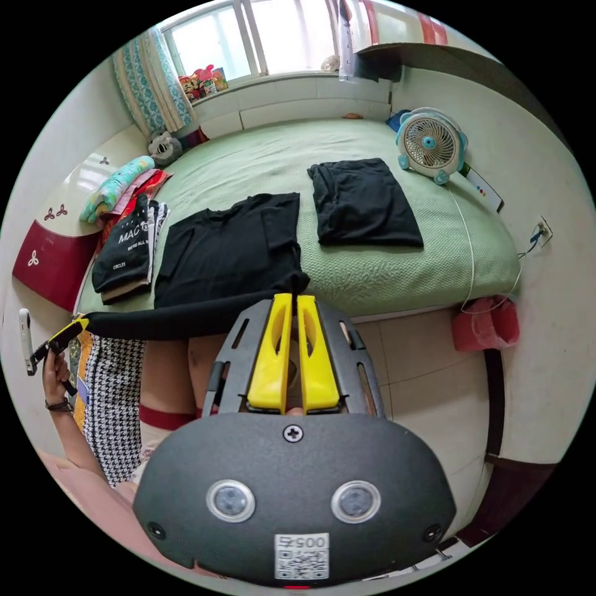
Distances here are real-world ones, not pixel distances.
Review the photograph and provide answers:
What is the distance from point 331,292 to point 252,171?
2.107 feet

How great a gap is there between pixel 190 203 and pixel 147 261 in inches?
12.40

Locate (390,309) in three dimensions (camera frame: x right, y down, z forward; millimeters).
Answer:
(228, 19, 405)

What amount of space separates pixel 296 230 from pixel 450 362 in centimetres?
98.6

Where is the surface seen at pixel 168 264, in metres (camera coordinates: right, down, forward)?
(-0.417, -0.118, 0.453)

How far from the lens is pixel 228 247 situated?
17.56 inches

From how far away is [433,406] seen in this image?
614mm

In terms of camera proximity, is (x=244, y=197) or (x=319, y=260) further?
(x=244, y=197)

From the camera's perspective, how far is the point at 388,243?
0.380m

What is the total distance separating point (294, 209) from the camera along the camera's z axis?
1.498ft

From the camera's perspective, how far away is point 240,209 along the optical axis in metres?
0.506

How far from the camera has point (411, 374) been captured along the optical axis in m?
0.700

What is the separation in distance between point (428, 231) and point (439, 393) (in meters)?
0.781

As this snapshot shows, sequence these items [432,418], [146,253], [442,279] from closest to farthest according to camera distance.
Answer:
[442,279], [146,253], [432,418]

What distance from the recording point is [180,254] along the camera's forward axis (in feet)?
1.503

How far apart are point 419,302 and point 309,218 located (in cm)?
37.6

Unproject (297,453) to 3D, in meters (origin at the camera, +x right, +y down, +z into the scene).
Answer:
(-0.001, 0.045, 0.040)

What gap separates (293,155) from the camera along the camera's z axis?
0.634 metres

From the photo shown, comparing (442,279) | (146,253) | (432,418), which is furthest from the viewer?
(432,418)

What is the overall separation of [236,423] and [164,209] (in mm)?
857

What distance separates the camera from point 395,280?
0.377m

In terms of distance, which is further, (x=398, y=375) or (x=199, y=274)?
(x=398, y=375)
